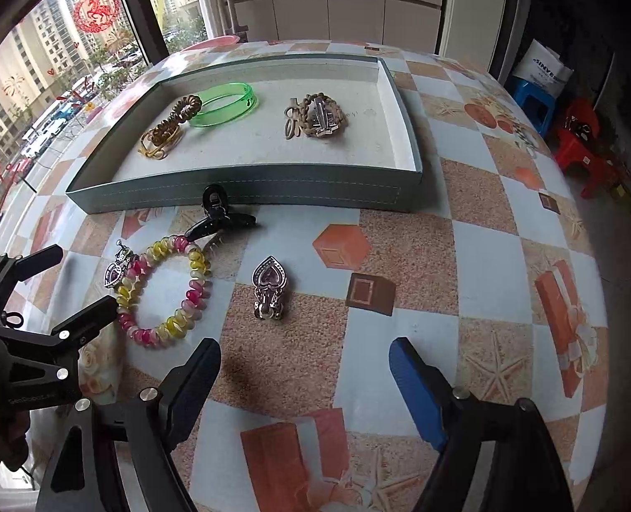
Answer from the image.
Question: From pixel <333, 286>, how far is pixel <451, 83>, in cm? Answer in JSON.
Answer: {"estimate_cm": 34.9}

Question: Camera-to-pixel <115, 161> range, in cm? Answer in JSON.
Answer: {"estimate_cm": 20.2}

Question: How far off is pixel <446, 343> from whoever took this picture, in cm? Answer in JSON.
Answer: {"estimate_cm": 11.8}

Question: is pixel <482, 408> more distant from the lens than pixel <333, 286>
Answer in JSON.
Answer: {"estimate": false}

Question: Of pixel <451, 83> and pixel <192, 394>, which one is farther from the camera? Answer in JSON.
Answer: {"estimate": "pixel <451, 83>"}

